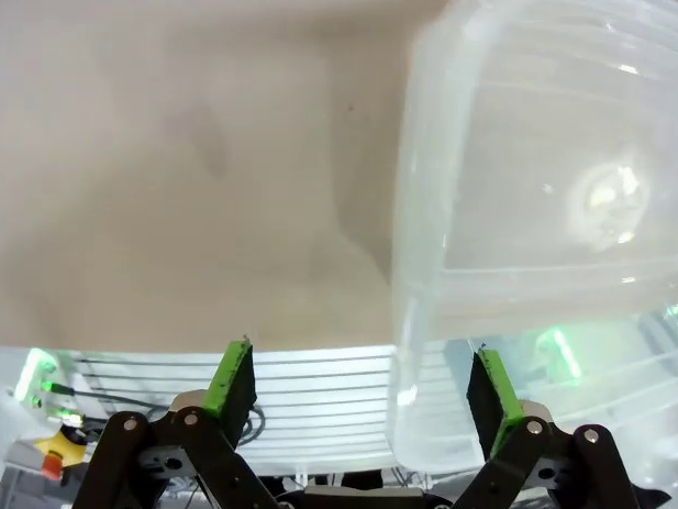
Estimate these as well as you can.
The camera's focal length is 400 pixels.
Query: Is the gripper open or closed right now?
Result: The gripper is open, with its two fingers spread apart.
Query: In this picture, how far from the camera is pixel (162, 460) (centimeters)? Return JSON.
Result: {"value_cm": 8.8}
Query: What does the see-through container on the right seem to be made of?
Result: It seems to be made of clear plastic.
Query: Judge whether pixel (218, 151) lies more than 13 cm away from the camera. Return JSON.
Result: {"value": true}
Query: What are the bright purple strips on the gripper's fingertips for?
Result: The strips are green, not purple; their purpose isn't shown.
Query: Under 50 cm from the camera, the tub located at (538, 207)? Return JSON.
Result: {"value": true}
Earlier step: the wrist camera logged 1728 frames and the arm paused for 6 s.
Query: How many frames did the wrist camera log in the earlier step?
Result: 1728 frames
